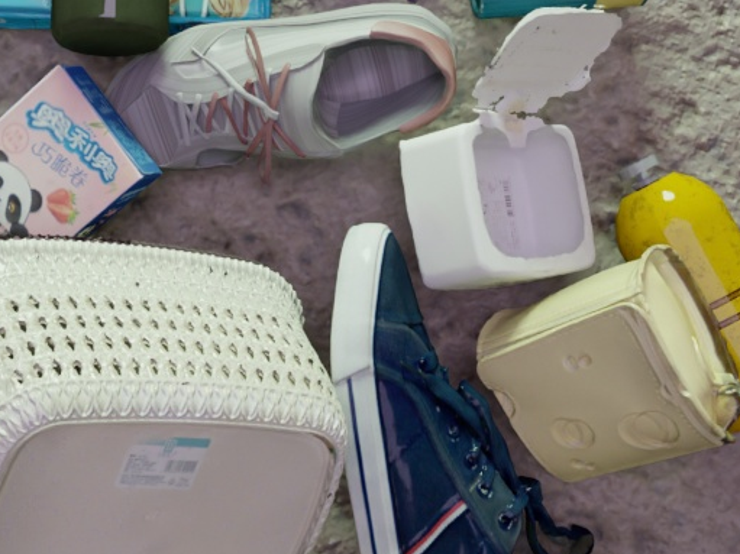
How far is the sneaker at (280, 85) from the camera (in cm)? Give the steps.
Edge pixels: (111, 105), (455, 62)
Actual size across the view ≈ 21.1 cm
Apparent size = sqrt((455 - 111)^2 + (105 - 62)^2) = 347 px
Focal length ≈ 1330 px
Distance = focal length * actual size / apparent size = 1330 * 21.1 / 347 = 80.9 cm
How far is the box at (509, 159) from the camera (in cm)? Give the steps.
Edge pixels: (532, 11), (532, 281)
Actual size across the view ≈ 16.2 cm
Apparent size = 281 - 11 = 270 px
Distance = focal length * actual size / apparent size = 1330 * 16.2 / 270 = 79.8 cm
